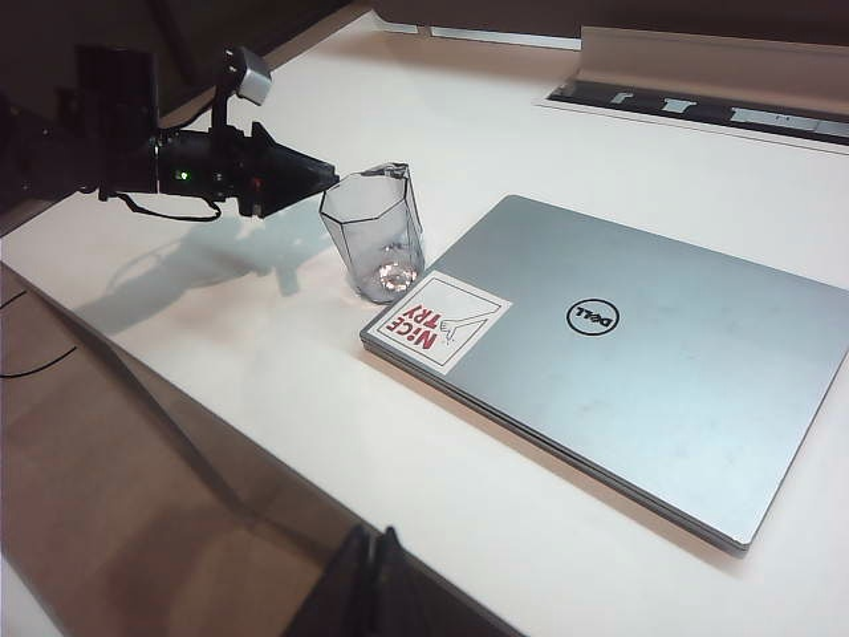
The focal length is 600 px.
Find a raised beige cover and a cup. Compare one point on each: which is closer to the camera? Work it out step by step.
Raised beige cover: pixel (703, 89), depth ≈ 72.8 cm
Cup: pixel (377, 240), depth ≈ 51.9 cm
Depths: 51.9 < 72.8
Closer: cup
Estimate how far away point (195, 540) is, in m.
1.34
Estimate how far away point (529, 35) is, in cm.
88.7
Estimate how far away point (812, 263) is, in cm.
50.0
